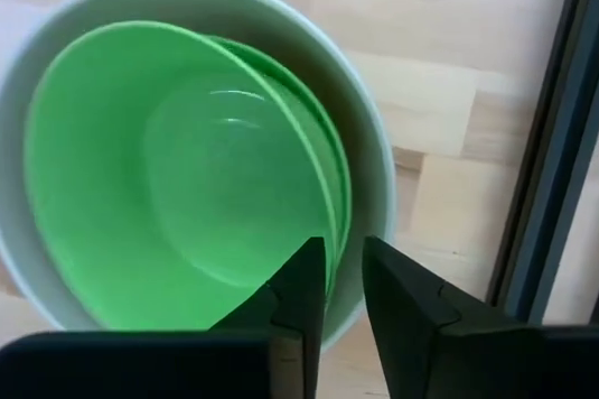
How far to go forward till I'm level with the green bowl at pixel [177, 212], in centimetres? Use a full sentence.
The approach depth from the fingertips to the green bowl at pixel [177, 212] is about 6 centimeters.
Along the direction of approach, how far does the pale white bowl at pixel [254, 19] lie ahead of the tips, in centimetres? Use a full sentence.
The remaining forward travel before the fingers are even with the pale white bowl at pixel [254, 19] is 4 centimeters.
how to center the jaws on the pale white bowl at pixel [254, 19]? left or right, up or down, how much
Measure in centimetres. Use a full sentence.
You point straight at the pale white bowl at pixel [254, 19] after moving 3 centimeters left and 7 centimeters up.
How much left-right adjustment before the fingers are lined up with the green bowl at pixel [177, 212], in centimetres? Use a full sentence.
For the fingers to line up with the green bowl at pixel [177, 212], the hand should shift 8 centimeters left.
